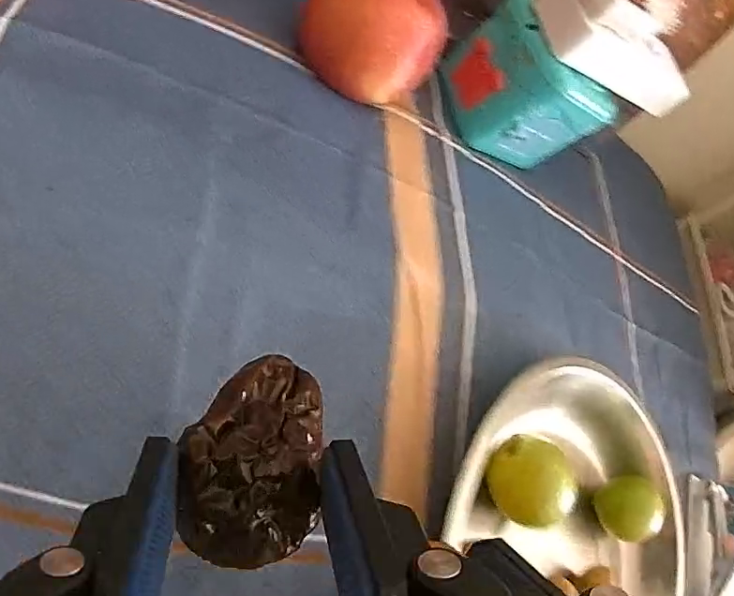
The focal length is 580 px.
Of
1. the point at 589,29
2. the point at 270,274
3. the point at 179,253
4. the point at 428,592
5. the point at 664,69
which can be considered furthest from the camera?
the point at 664,69

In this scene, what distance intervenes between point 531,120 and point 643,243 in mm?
235

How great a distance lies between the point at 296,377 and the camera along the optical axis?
0.458ft

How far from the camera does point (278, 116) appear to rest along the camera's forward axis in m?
0.249

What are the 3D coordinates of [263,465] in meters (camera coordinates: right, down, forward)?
(-0.022, 0.037, 0.121)

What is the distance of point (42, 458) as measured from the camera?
0.481 ft

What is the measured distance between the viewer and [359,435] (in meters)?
0.220

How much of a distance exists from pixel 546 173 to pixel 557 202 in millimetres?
24

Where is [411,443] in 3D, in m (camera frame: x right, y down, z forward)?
(0.020, 0.060, 0.234)

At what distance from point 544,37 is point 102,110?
238 mm

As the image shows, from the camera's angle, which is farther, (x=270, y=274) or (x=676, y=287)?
(x=676, y=287)

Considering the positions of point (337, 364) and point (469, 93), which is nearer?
point (337, 364)

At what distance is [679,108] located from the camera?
1.683 ft

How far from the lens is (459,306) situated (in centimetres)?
27.4

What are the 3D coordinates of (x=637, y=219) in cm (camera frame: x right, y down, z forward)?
(26.0, -7.2, 50.0)

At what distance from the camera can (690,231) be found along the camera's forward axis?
0.623 meters

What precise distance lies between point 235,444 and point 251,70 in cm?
19.2

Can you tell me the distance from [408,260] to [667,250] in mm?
398

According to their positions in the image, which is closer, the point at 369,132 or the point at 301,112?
the point at 301,112

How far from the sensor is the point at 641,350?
1.332 feet

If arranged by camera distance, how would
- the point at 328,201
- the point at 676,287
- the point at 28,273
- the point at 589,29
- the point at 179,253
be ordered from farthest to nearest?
1. the point at 676,287
2. the point at 589,29
3. the point at 328,201
4. the point at 179,253
5. the point at 28,273

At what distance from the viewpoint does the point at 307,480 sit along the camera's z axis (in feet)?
0.409

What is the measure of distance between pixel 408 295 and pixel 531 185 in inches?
6.78
